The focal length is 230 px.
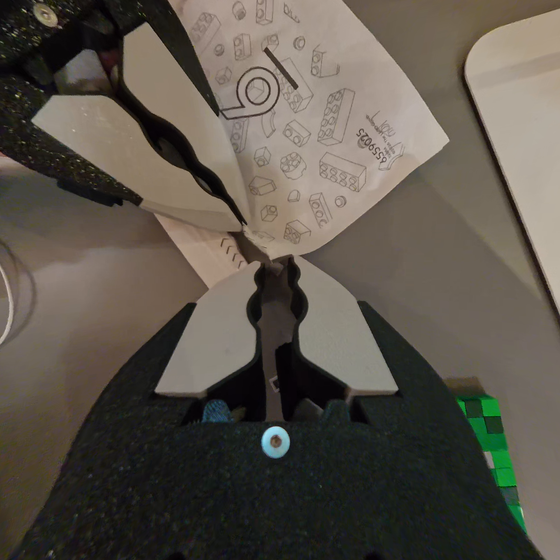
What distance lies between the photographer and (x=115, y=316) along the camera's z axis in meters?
0.15

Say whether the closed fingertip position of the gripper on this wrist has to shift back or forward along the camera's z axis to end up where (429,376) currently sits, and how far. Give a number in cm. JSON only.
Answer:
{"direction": "back", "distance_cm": 7.7}

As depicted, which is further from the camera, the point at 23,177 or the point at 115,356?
the point at 23,177

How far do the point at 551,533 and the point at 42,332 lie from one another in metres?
0.31

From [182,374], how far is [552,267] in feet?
0.62

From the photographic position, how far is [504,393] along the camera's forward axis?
126 millimetres

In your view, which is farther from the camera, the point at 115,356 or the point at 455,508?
the point at 115,356

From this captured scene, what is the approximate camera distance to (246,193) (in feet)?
0.49

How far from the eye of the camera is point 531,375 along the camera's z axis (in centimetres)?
12.6

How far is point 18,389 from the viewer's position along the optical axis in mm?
154

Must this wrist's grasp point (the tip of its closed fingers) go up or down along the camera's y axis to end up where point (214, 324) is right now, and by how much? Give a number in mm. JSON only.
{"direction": "down", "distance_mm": 25}

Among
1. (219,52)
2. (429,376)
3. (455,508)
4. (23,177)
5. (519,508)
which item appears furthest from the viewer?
(23,177)

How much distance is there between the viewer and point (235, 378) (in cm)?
6.7

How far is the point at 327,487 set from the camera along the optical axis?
43 millimetres

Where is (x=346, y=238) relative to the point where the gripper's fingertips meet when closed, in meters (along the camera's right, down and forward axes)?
(0.043, -0.016, 0.001)

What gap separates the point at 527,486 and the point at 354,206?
172 mm

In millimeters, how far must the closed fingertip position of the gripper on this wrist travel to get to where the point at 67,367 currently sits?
152

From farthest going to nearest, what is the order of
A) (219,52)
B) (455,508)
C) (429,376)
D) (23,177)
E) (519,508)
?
(23,177), (219,52), (519,508), (429,376), (455,508)

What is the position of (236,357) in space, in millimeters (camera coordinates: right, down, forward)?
(-13, 24, 72)

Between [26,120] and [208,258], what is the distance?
9.0 cm

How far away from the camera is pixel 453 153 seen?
145 mm

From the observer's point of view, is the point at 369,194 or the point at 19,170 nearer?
the point at 369,194

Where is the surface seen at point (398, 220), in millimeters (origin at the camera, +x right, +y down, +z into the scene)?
(72, -36, 143)

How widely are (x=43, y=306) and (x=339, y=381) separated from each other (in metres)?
0.20

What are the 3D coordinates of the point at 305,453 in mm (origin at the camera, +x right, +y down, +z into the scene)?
(5, 35, 48)

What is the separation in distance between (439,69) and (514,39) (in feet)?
0.14

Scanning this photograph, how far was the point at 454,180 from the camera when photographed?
143 mm
